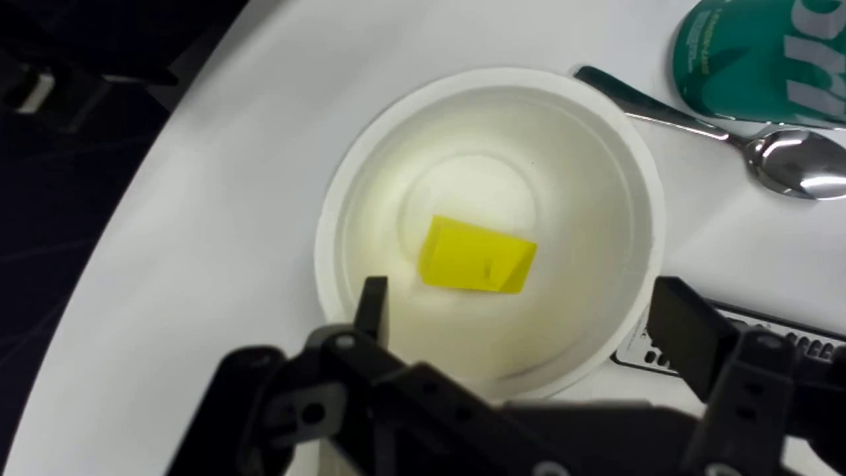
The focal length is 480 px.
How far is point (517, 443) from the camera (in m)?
0.075
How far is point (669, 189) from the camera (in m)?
0.283
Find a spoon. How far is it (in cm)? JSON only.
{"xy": [794, 165], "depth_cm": 28.1}
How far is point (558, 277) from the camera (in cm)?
26.8
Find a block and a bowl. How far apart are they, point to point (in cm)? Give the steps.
Block: at (470, 257), depth ≈ 26.0 cm
Bowl: at (328, 251), depth ≈ 22.0 cm
Difference in the image plane ≈ 6.9 cm
Depth difference = 26.0 − 22.0 = 4.0 cm
Total distance = √(difference in the image plane² + depth difference²) = √(6.9² + 4.0²) = 8.0 cm
